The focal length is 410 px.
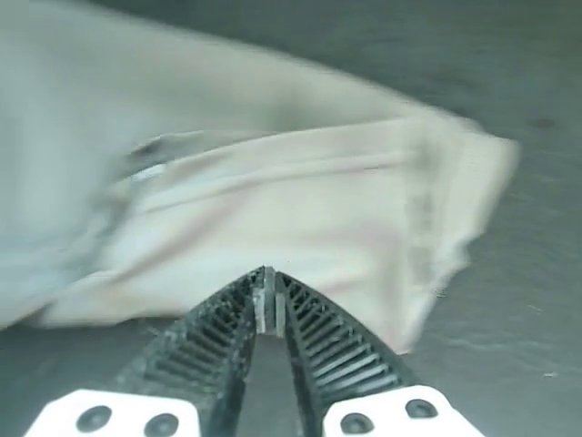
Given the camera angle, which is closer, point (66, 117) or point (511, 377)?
point (66, 117)

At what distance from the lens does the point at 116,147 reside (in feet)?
0.58

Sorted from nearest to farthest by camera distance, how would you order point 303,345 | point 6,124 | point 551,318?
point 303,345, point 6,124, point 551,318

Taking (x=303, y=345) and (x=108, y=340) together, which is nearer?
(x=303, y=345)

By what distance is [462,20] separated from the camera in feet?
0.57

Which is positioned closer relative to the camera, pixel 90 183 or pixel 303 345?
pixel 303 345

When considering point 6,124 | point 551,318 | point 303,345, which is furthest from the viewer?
point 551,318

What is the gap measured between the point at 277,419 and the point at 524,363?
0.13m

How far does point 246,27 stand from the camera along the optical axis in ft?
0.55

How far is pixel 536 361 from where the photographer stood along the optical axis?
0.21 metres

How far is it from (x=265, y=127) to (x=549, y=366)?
18.8cm

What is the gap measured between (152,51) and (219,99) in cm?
3.2

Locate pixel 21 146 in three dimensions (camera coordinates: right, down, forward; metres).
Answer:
(-0.115, -0.030, 0.169)

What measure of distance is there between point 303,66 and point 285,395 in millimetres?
156

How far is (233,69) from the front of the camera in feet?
0.56

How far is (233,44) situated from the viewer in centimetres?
17.0

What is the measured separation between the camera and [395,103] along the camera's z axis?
17.8 centimetres

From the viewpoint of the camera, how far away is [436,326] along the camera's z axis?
203 millimetres

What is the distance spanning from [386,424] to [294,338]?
3.3 centimetres

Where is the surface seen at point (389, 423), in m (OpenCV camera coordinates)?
(0.016, 0.037, 0.075)

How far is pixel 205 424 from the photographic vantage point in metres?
0.07

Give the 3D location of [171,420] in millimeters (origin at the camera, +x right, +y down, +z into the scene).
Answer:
(-23, 36, 73)
